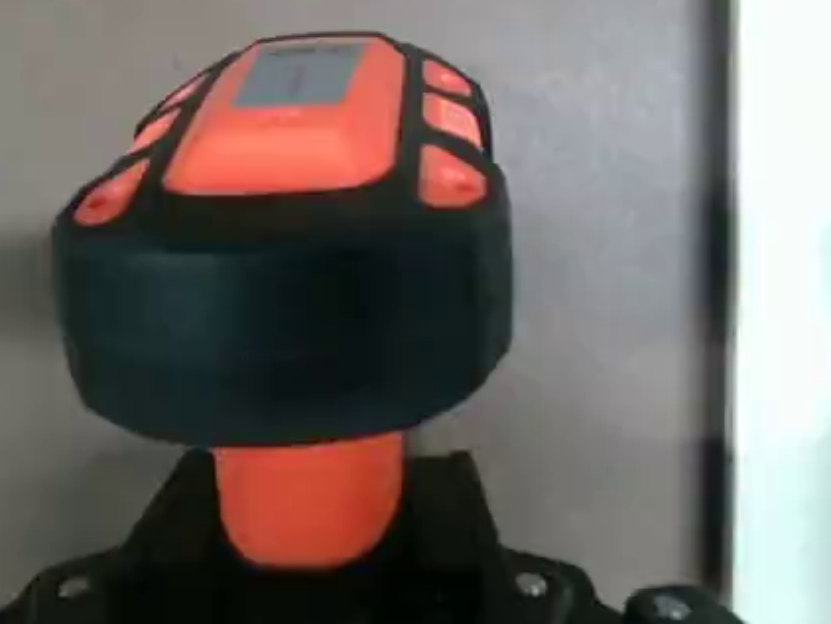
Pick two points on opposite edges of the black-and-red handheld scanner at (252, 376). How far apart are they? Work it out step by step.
Real size ≈ 4.8 cm
Edges: (76, 383), (492, 368)
Apparent size = sqrt((492 - 76)^2 + (383 - 368)^2) = 416 px
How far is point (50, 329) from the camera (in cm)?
20.4
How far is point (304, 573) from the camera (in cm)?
11.0
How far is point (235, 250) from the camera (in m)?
0.08
